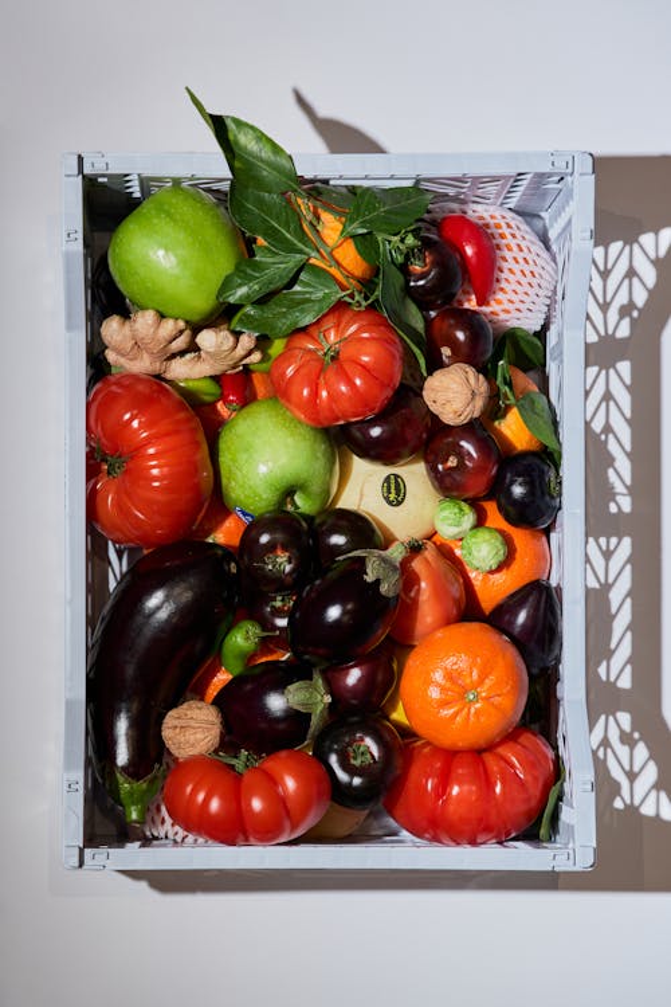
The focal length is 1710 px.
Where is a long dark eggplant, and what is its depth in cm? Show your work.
Pixel: (152, 659)
Opposite edges: (109, 794), (195, 541)
Size in pixels = sqrt((195 - 109)^2 + (794 - 541)^2) = 267 px
Real size: about 15.1 cm
Distance from the camera = focal length * real size / size in pixels = 1710 * 15.1 / 267 = 96.7 cm
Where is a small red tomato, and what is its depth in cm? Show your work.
Pixel: (248, 798)
Opposite edges: (164, 802), (330, 795)
Size in pixels = sqrt((330 - 164)^2 + (802 - 795)^2) = 166 px
Real size: about 9.1 cm
Distance from the camera = focal length * real size / size in pixels = 1710 * 9.1 / 166 = 93.7 cm
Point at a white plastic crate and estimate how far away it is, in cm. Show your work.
Pixel: (101, 565)
Opposite edges: (305, 866), (369, 157)
Size in pixels = sqrt((369 - 305)^2 + (866 - 157)^2) = 712 px
Real size: about 40.0 cm
Distance from the camera = focal length * real size / size in pixels = 1710 * 40.0 / 712 = 96.1 cm
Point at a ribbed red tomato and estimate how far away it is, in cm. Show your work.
Pixel: (144, 462)
Opposite edges: (130, 373), (157, 544)
Size in pixels = sqrt((157 - 130)^2 + (544 - 373)^2) = 173 px
Real size: about 9.7 cm
Distance from the camera = focal length * real size / size in pixels = 1710 * 9.7 / 173 = 95.9 cm
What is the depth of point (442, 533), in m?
0.99
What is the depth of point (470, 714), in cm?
93.7
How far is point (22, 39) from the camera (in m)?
1.07
